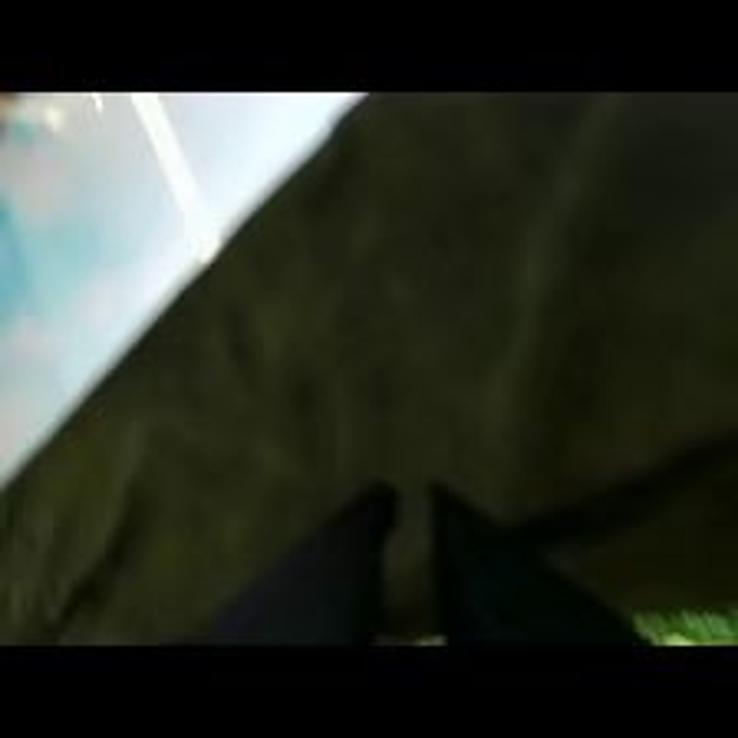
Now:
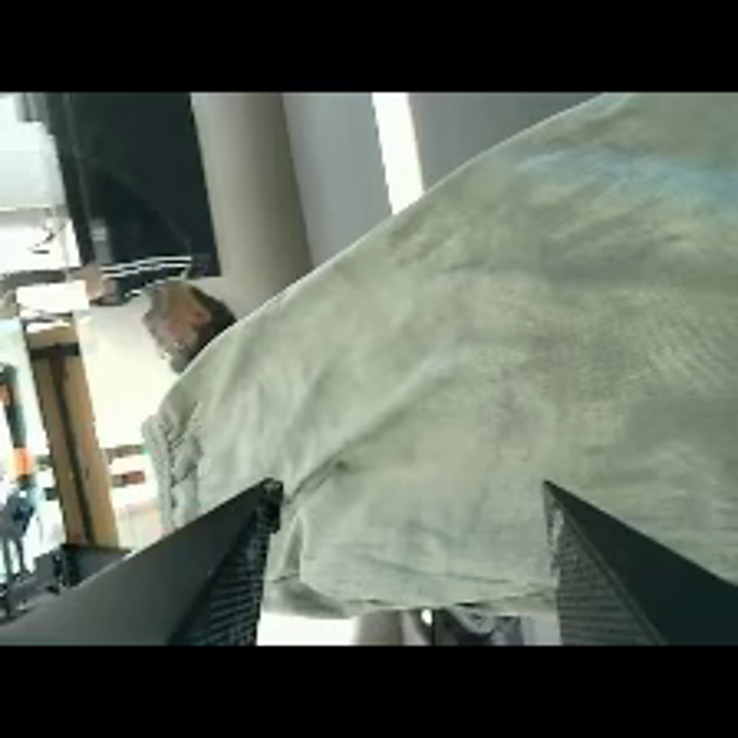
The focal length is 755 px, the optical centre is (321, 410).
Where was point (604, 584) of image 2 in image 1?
on the gripper
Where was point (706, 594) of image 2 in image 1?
on the gripper
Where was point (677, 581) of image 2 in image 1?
on the gripper
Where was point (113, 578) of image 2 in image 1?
on the gripper
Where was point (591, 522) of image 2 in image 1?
on the gripper
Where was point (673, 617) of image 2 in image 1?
on the gripper
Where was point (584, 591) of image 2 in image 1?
on the gripper
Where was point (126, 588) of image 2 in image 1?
on the gripper
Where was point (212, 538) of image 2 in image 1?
on the gripper
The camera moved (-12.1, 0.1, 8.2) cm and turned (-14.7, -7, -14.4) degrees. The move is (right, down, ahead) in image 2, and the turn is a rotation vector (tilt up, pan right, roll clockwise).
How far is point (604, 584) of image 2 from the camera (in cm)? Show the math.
Match in image 1: it moves with the camera, so can't triangulate
Depth by eye ≈ 12.8 cm
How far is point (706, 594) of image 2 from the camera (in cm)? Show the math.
Match in image 1: it moves with the camera, so can't triangulate
Depth by eye ≈ 11.2 cm
